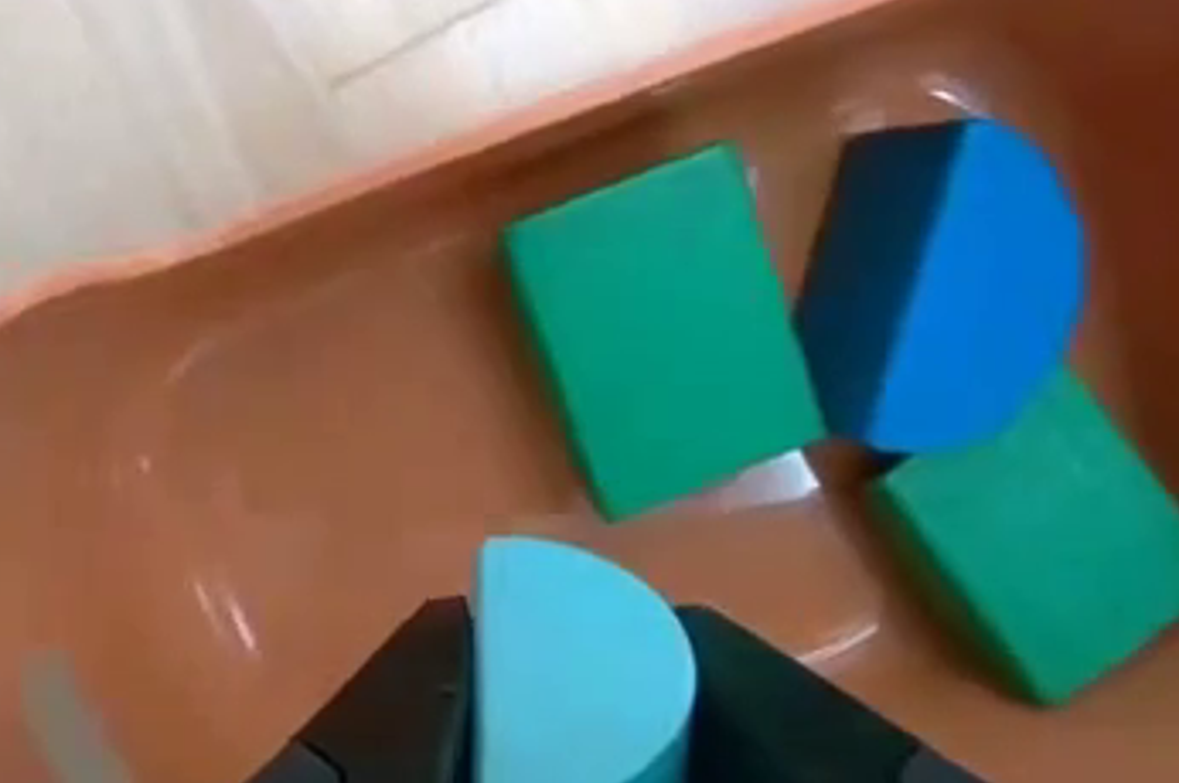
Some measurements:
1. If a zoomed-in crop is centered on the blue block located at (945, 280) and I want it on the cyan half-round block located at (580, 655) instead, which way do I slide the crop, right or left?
Left
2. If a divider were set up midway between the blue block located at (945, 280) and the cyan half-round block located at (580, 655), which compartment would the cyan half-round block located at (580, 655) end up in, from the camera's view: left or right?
Left
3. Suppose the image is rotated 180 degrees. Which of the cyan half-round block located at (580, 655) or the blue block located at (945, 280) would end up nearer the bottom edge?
The blue block
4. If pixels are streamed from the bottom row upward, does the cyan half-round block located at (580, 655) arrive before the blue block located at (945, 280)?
Yes
